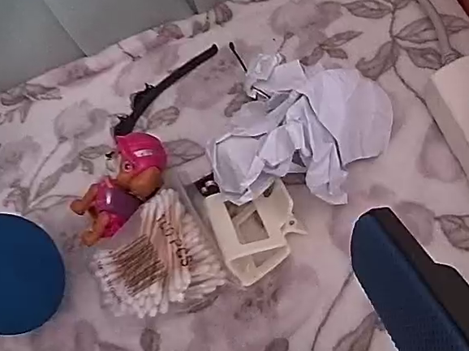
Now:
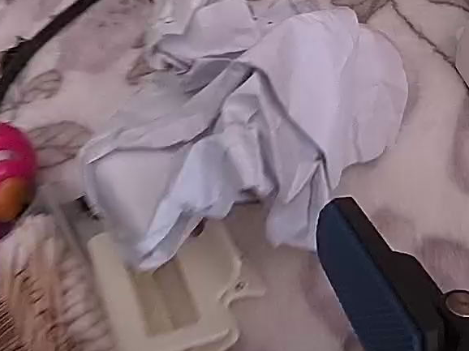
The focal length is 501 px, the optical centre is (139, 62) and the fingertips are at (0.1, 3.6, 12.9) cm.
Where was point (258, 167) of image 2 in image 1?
[303, 142]
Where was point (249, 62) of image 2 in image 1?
[300, 91]
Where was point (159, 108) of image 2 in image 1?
[252, 118]
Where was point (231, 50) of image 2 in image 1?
[291, 88]
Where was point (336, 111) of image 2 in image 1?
[344, 121]
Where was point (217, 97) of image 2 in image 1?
[283, 110]
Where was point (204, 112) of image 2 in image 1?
[276, 118]
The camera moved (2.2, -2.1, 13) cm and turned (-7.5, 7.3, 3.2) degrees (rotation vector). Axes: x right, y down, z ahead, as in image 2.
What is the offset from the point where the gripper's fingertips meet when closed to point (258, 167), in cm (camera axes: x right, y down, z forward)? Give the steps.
In image 1: (303, 142)
Lens distortion: small
Corrected for the turn = (303, 142) rotated by (7.5, -7.3, -3.2) degrees = (236, 67)
Shift in y = 67 − 167 = -100 px
Pixels from centre = 67 − 62 = 5 px
Depth = (focal length × move down − pixels from centre × move ahead) ÷ shift = (501 × (-2.1) − 5 × 13) ÷ (-100) = (-1052.1 − 65) ÷ (-100) = -1117.1 ÷ (-100) = 11.2 cm
Right of the camera = (x − centre x) × depth ÷ focal length = (258 − 139) × 11.2 ÷ 501 = 2.7 cm
Down from the camera = (y − centre y) × depth ÷ focal length = (167 − 62) × 11.2 ÷ 501 = 2.3 cm
From the fingertips = (right, down, depth) − fingertips = (2.7, 2.3, 11.2) − (0.1, 3.6, 12.9) = (2.6, -1.3, -1.7) cm
Between the fingers? maybe
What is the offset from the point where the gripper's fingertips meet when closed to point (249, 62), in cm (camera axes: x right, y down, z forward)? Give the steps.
In image 1: (300, 91)
Lens distortion: small
Corrected for the turn = (300, 91) rotated by (7.5, -7.3, -3.2) degrees = (232, 18)
Shift in y = 18 − 62 = -44 px
Pixels from centre = 18 − 62 = -44 px
Depth = (focal length × move down − pixels from centre × move ahead) ÷ shift = (501 × (-2.1) − (-44) × 13) ÷ (-44) = (-1052.1 − (-572)) ÷ (-44) = -480.1 ÷ (-44) = 10.9 cm
Right of the camera = (x − centre x) × depth ÷ focal length = (249 − 139) × 10.9 ÷ 501 = 2.4 cm
Down from the camera = (y − centre y) × depth ÷ focal length = (62 − 62) × 10.9 ÷ 501 = 0.0 cm
From the fingertips = (right, down, depth) − fingertips = (2.4, 0.0, 10.9) − (0.1, 3.6, 12.9) = (2.3, -3.6, -2.0) cm
Between the fingers? no
